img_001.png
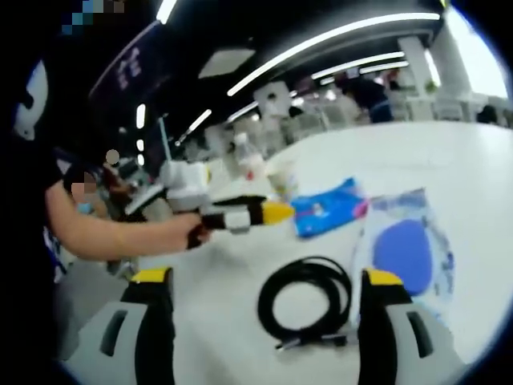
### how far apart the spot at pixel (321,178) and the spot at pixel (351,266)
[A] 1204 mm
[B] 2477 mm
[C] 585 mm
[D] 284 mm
[D]

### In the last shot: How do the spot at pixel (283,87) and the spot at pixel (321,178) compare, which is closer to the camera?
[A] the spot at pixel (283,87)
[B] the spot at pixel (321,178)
[B]

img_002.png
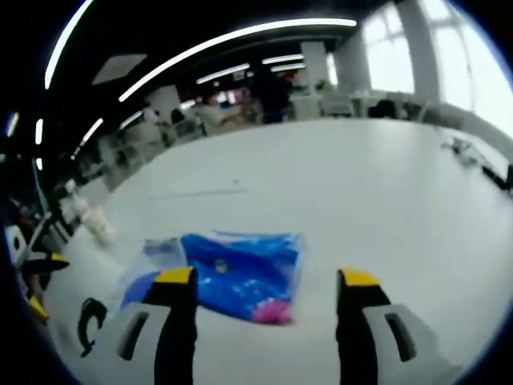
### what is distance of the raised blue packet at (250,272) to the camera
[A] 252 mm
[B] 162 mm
[B]

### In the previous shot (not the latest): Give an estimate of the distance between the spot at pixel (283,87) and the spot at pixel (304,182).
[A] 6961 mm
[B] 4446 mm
[B]

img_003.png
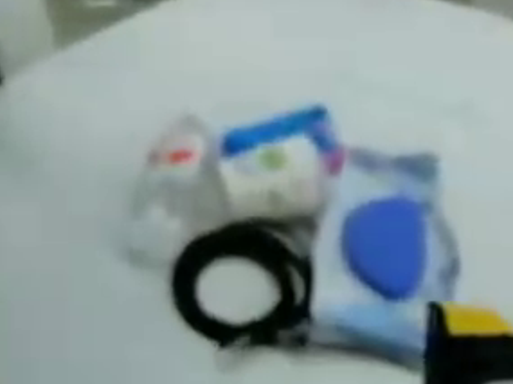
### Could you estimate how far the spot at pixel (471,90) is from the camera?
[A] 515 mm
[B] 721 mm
[A]

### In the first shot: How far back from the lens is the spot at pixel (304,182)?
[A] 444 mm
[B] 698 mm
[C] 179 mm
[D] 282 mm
[A]

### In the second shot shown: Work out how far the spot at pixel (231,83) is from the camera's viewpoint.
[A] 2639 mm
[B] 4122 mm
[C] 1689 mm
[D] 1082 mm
[A]

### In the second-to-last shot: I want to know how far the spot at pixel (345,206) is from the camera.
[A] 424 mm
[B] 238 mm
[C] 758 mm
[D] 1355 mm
[B]

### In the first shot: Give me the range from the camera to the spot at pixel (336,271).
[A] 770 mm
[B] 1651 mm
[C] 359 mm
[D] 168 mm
[D]

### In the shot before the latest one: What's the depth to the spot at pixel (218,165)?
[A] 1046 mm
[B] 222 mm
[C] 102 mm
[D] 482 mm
[D]

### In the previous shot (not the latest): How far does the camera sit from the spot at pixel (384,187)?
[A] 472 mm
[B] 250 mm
[B]

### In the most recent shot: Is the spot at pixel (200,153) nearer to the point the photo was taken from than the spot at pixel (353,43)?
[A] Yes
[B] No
[A]

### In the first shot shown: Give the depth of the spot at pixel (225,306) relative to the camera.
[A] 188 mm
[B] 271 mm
[A]

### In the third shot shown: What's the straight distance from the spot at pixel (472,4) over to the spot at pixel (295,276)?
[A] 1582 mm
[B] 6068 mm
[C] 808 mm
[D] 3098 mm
[D]

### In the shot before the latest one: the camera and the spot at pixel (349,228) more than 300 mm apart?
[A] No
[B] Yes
[A]

